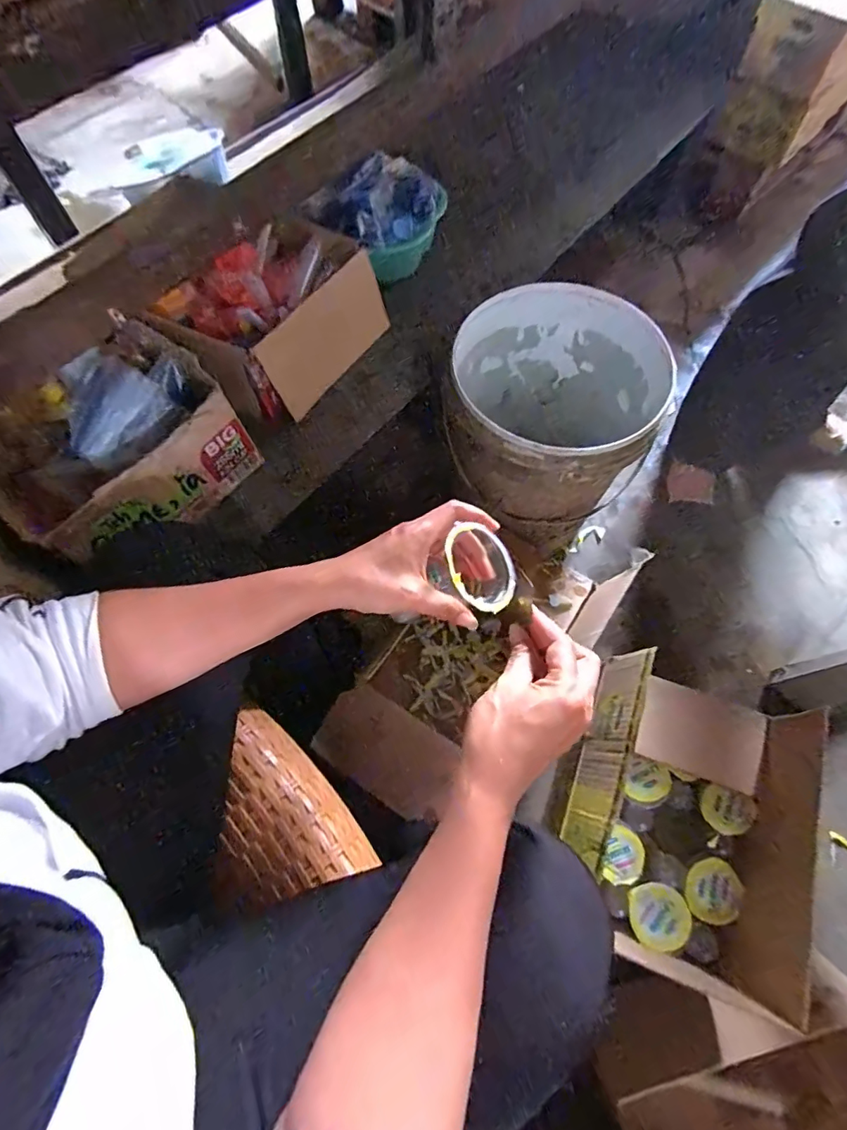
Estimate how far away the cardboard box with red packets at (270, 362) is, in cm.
70.8
